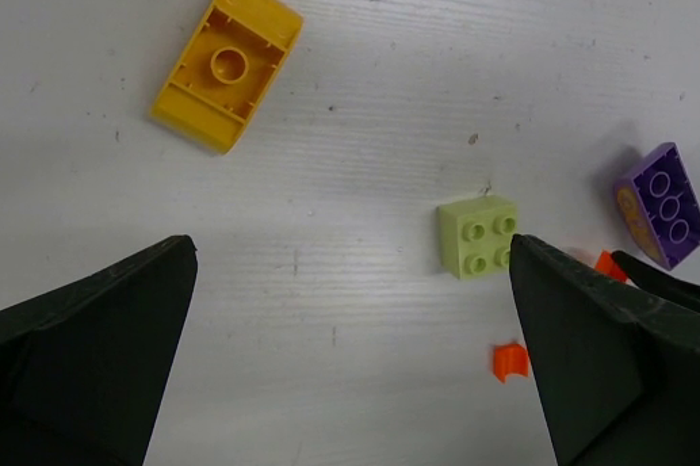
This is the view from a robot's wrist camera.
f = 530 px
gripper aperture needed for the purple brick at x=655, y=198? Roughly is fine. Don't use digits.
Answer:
four centimetres
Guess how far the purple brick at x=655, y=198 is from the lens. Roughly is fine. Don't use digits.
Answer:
twenty-seven centimetres
